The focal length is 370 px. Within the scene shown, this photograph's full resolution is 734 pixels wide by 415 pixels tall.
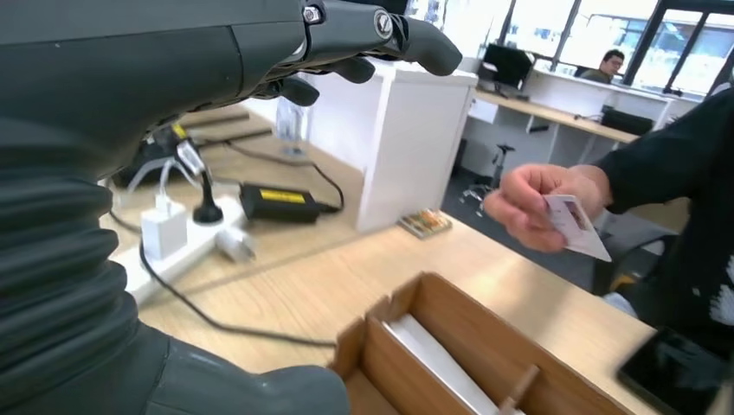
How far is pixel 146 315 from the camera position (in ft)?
1.11
